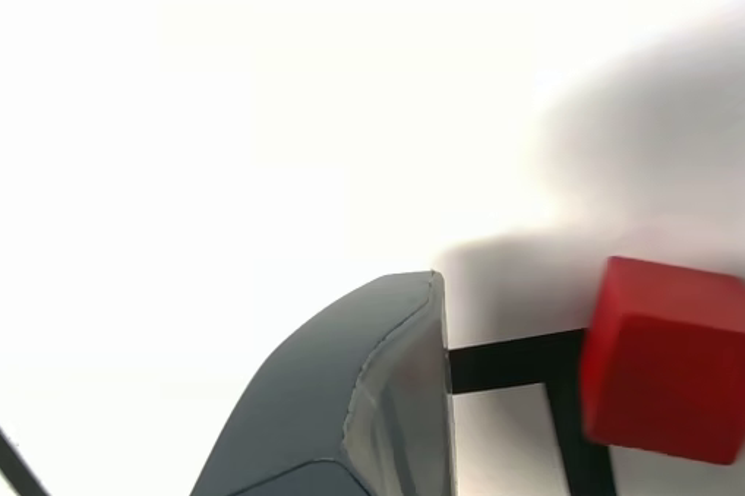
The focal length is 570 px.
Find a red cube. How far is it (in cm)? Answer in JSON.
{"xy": [682, 350], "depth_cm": 14.0}
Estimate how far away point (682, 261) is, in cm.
16.8
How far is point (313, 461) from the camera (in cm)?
7.6
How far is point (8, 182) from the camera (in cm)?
20.1
